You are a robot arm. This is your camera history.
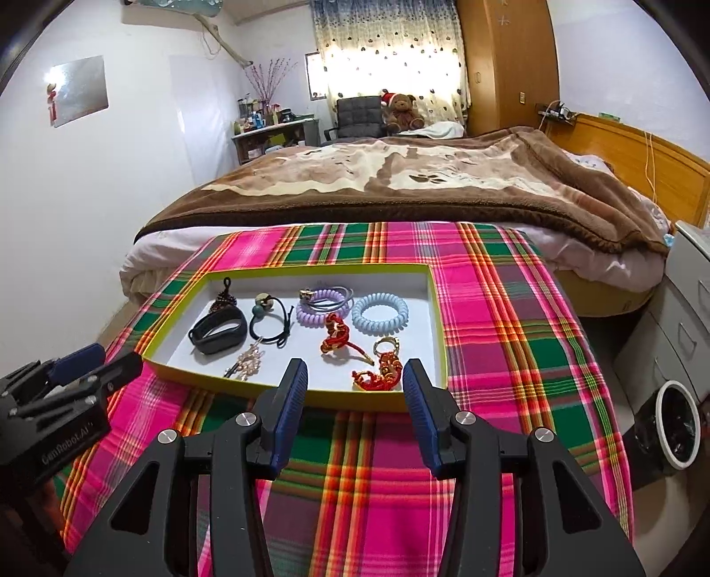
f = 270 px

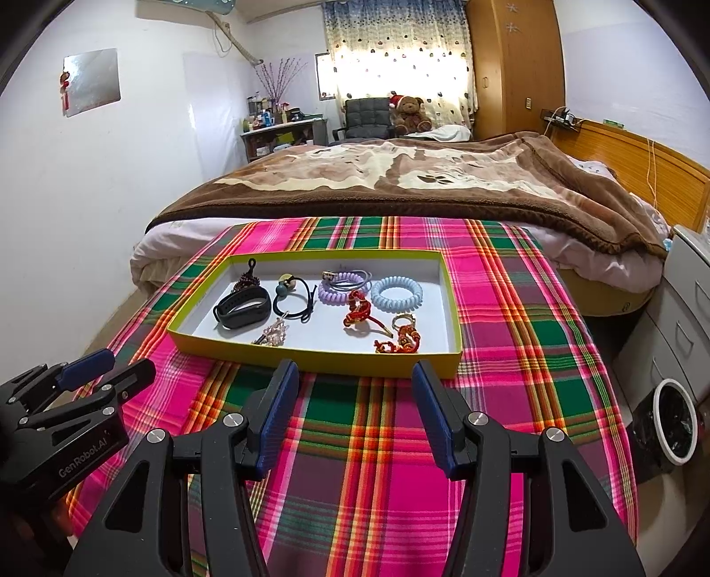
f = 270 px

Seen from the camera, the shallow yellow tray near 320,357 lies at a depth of 20.7 centimeters.
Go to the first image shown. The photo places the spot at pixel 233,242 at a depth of 45.7 centimeters.
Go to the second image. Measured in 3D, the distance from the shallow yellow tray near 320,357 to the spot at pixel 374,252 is 15.4 centimeters.
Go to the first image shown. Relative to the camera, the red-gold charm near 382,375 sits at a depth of 21.2 centimeters.
